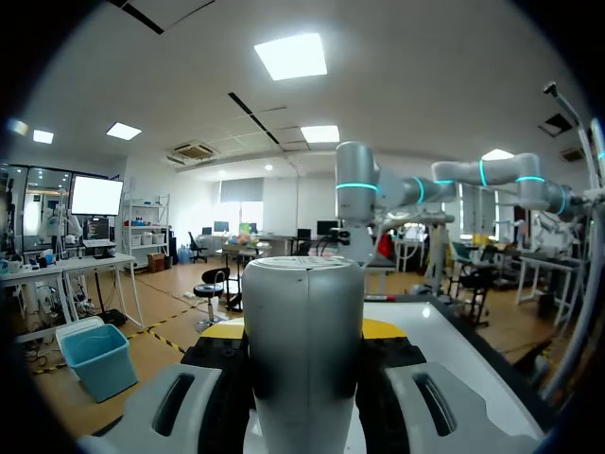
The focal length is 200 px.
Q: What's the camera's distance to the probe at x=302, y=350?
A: Maybe 0.07 meters.
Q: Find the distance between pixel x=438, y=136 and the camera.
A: About 2.54 meters from the camera.
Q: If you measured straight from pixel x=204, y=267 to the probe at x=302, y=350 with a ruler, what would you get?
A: Roughly 4.89 meters in a straight line.
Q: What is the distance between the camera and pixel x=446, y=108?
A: Looks like 1.74 meters.
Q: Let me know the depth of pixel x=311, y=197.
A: 4.92 meters from the camera.
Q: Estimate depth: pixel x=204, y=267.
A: Around 4.25 meters.
